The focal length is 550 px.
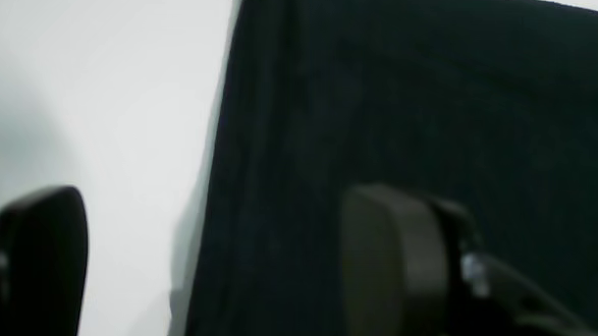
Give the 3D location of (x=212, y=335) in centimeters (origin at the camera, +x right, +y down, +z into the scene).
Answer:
(-3.3, 6.5, 20.7)

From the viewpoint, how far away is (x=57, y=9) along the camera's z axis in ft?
0.80

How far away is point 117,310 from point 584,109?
0.665 ft

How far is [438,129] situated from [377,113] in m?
0.03

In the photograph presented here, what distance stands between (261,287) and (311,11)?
4.66 inches

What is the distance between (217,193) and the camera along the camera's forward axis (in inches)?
8.72

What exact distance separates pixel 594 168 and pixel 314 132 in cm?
11.0

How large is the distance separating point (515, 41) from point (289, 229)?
0.12m

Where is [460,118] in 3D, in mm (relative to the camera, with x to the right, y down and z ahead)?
(63, -19, 236)

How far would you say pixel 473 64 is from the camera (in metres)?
0.24

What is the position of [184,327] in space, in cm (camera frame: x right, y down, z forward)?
(-4.5, 6.2, 20.8)

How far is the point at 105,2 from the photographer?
247mm

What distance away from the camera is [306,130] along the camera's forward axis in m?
0.23

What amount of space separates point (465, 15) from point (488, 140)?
0.05m

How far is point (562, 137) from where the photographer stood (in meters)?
0.24

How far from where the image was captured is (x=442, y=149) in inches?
9.13

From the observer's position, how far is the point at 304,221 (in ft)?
0.72

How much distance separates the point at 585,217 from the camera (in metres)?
0.23
